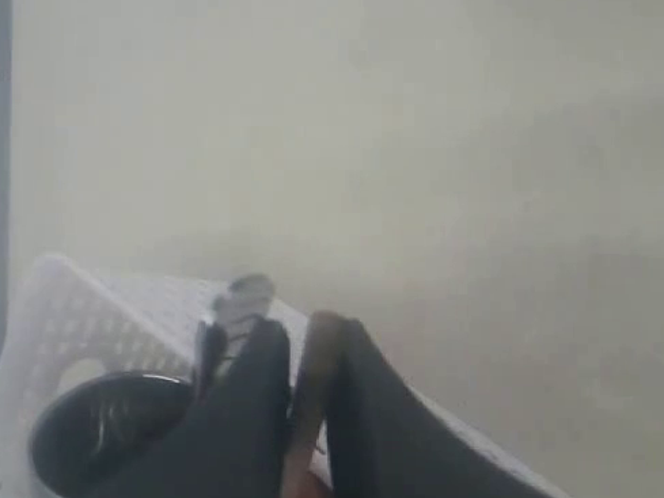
Is the surface at (265, 261) more in the foreground than the dark round shiny vessel at pixel (101, 425)?
No

What's farther from the viewpoint: the surface at (45, 441) or the surface at (150, 130)?
the surface at (150, 130)

What is the direct line distance between the basket at pixel (87, 318) and the surface at (522, 381)?
16cm

which one is more distant the basket at pixel (87, 318) or the surface at (522, 381)
The basket at pixel (87, 318) sits farther back.

